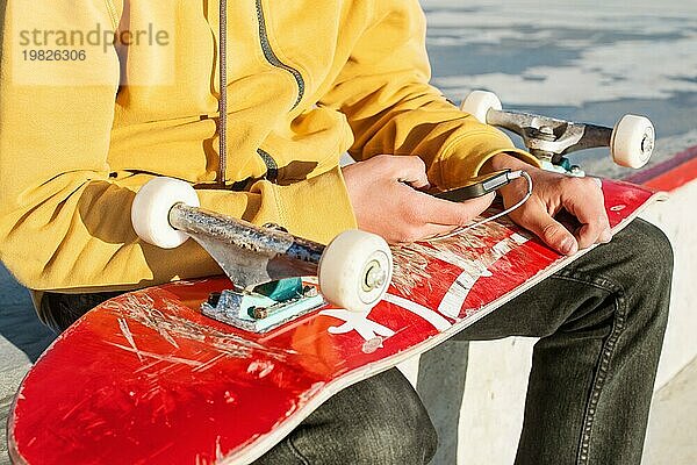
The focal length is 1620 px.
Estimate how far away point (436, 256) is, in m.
1.36
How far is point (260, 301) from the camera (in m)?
1.21
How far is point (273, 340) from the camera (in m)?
1.18
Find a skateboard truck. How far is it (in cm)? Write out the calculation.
Position in the image: (264, 259)
Opposite edges: (131, 217), (380, 297)
Size in pixels = √((380 - 131)² + (297 - 217)²) = 262 px
Physical size ≈ 18.5 cm
Distance from the camera = focal length · physical size / size in pixels = 1620 · 18.5 / 262 = 114.4 cm
